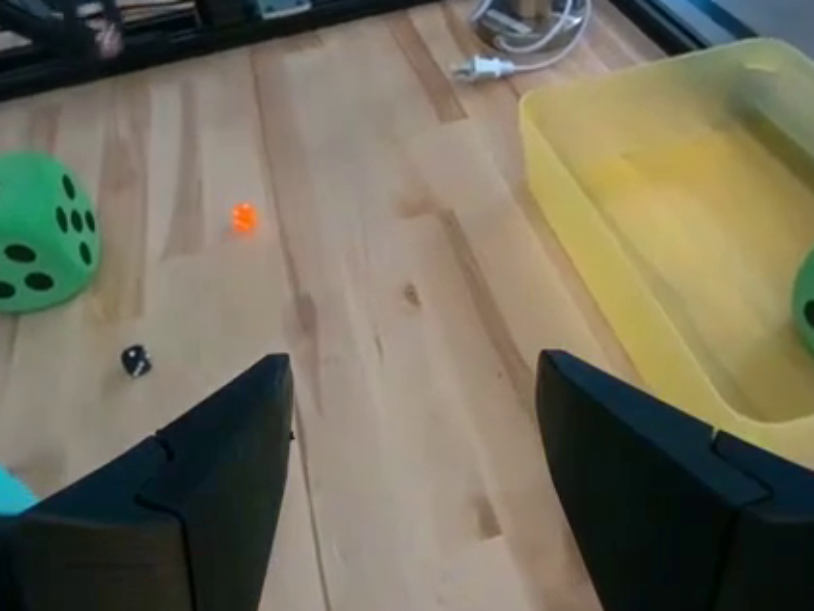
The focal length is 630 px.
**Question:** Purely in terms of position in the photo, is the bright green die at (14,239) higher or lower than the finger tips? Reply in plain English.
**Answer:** The bright green die at (14,239) is higher in the photo.

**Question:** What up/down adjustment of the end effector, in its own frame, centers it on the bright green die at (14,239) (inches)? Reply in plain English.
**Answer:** Shift 2.1 inches down.

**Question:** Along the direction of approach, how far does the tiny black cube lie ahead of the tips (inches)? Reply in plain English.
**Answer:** About 9.4 inches, forward only.

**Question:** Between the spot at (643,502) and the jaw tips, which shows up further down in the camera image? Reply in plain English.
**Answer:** The spot at (643,502) is further down in the camera image.

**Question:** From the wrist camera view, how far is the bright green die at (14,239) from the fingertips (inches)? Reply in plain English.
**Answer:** Approximately 14.0 inches.

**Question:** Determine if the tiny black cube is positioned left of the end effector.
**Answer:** yes

